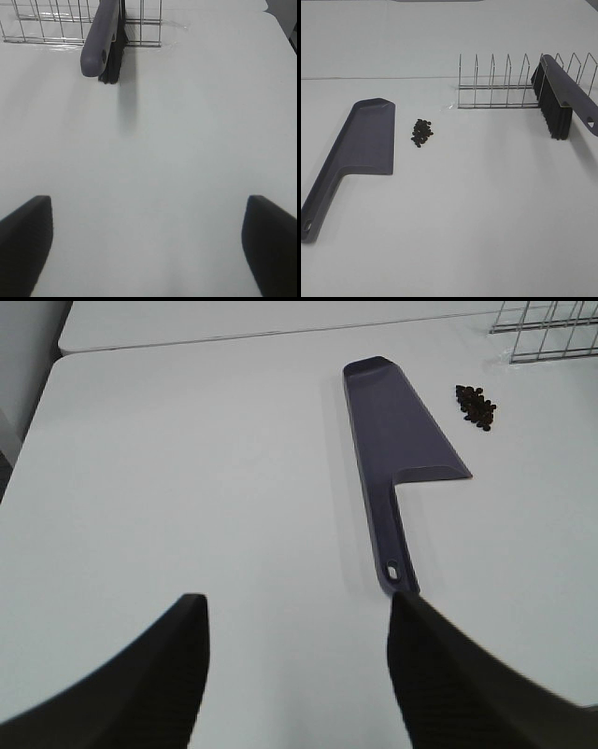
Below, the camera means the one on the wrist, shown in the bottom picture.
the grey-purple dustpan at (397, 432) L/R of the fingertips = right
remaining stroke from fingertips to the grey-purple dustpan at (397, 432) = 41.9 cm
